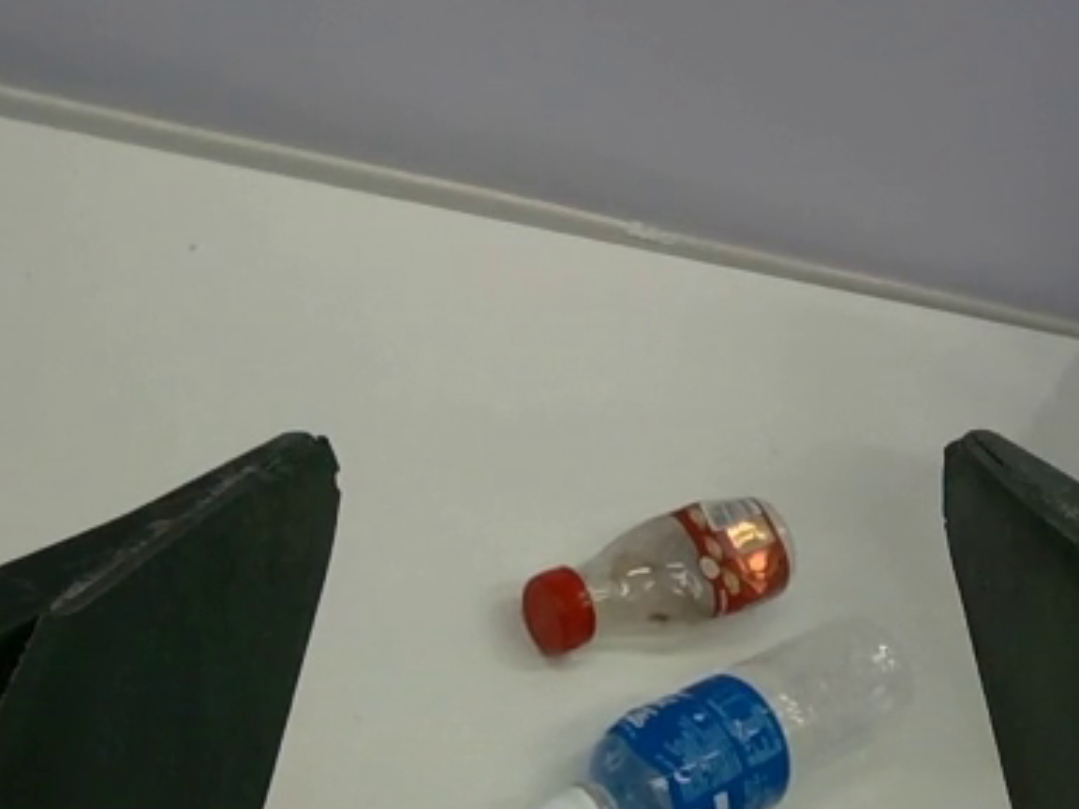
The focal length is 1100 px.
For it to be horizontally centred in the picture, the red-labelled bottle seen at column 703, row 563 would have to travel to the left.
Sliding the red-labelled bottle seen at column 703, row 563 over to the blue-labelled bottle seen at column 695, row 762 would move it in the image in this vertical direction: down.
